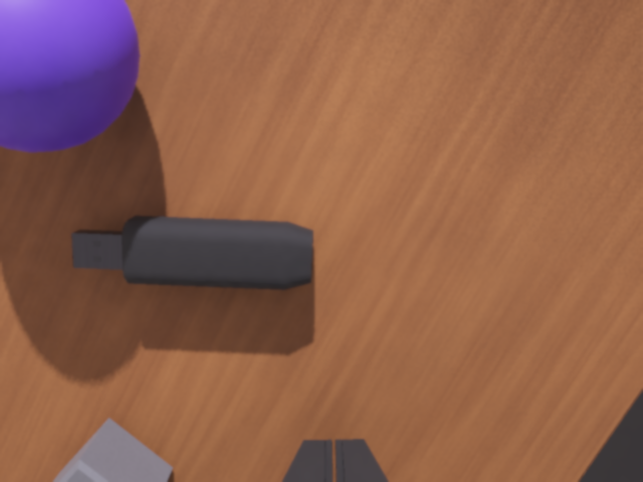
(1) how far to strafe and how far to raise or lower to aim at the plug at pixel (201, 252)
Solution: left 0.029 m, up 0.053 m
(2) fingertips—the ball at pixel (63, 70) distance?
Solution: 0.107 m
